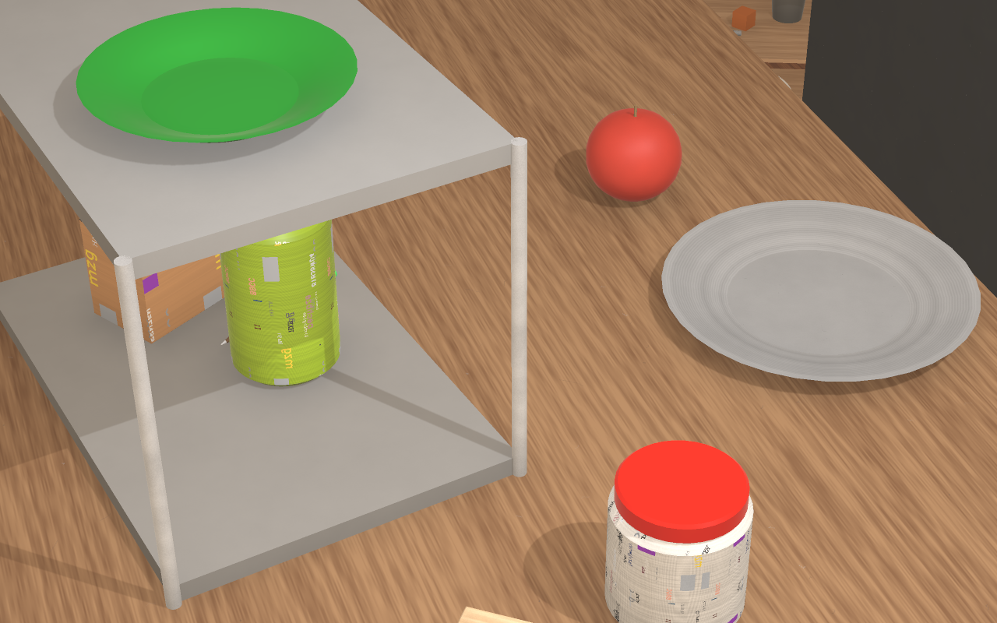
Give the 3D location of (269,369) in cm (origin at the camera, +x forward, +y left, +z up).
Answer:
(134.8, 16.2, -4.1)

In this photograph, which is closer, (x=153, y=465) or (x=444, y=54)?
(x=153, y=465)

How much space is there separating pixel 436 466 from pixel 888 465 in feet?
1.024

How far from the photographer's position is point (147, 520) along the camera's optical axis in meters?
1.249

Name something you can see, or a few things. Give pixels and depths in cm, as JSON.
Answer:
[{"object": "jar", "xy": [283, 306], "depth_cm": 131.6}]

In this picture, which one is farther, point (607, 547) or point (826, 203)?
point (826, 203)

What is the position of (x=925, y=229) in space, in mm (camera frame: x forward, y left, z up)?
(1551, -349, 67)

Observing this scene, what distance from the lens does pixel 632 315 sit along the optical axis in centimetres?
145.6

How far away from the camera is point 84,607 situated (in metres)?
1.205

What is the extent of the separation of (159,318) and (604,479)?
35.6 centimetres

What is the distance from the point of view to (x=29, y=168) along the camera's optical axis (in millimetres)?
1638

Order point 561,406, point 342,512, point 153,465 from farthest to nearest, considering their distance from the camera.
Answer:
point 561,406, point 342,512, point 153,465

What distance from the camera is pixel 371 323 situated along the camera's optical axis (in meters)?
1.425

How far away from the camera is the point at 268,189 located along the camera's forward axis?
3.645ft

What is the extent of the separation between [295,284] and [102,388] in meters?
0.172

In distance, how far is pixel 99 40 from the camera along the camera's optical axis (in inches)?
49.74

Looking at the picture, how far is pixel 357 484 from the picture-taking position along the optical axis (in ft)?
4.188

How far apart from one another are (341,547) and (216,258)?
287 millimetres
